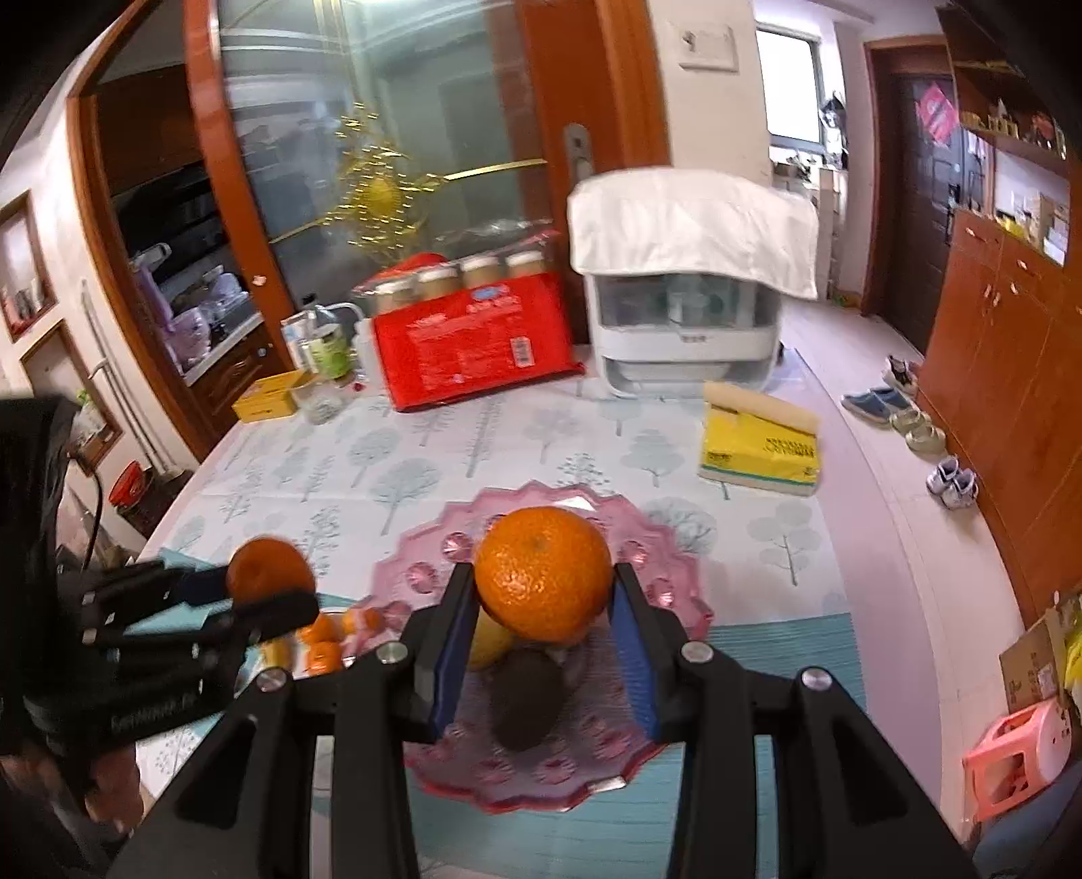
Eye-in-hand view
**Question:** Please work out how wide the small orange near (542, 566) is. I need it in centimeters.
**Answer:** approximately 3.8cm

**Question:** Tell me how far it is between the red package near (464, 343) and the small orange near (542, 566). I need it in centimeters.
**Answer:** approximately 51.9cm

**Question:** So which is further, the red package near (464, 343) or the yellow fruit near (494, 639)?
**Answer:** the red package

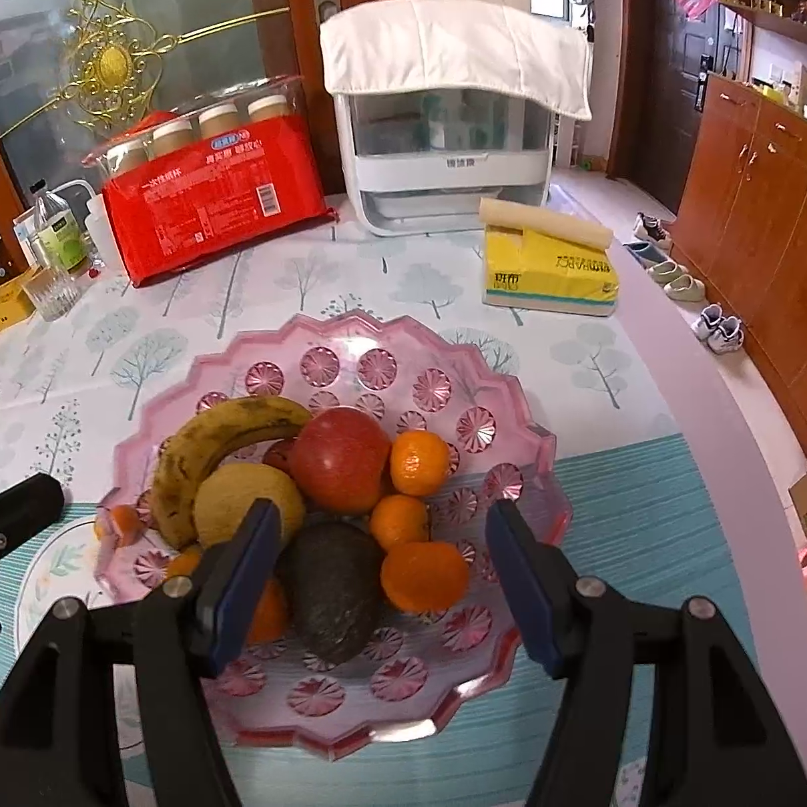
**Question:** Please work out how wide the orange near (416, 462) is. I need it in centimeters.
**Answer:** approximately 3.4cm

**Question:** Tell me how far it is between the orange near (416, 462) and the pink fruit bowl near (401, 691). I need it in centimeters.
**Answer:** approximately 12.7cm

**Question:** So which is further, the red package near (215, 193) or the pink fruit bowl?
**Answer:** the red package

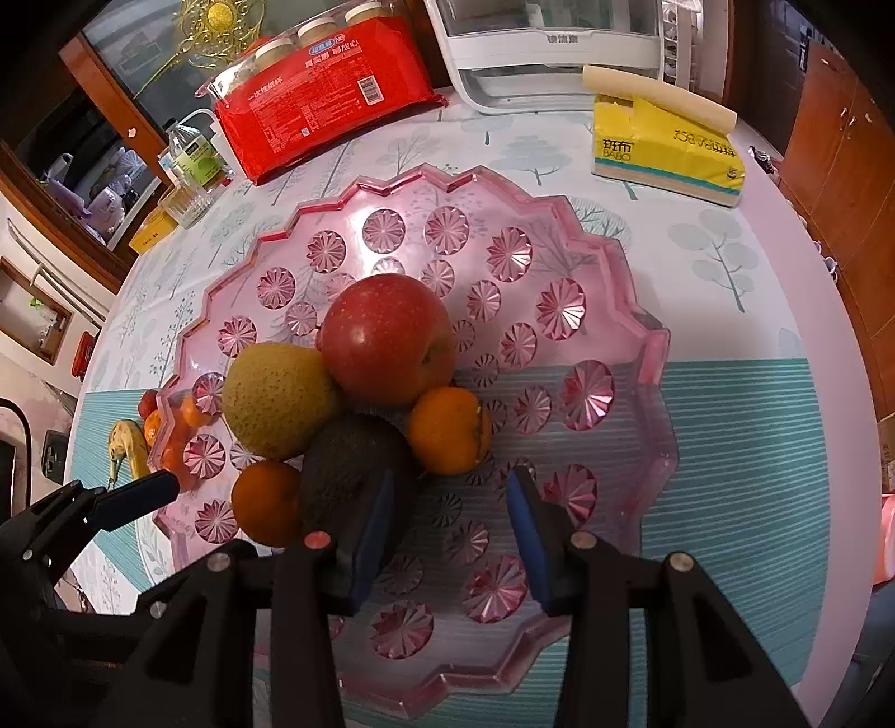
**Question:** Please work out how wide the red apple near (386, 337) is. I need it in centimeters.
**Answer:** approximately 6.0cm

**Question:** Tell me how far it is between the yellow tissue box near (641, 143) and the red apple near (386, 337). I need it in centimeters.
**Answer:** approximately 24.6cm

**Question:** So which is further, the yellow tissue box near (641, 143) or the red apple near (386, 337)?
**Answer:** the yellow tissue box

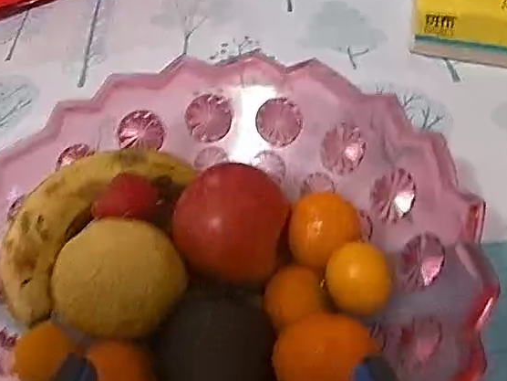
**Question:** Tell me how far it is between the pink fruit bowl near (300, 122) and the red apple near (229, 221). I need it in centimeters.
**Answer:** approximately 9.2cm

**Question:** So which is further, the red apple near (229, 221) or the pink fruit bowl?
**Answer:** the pink fruit bowl

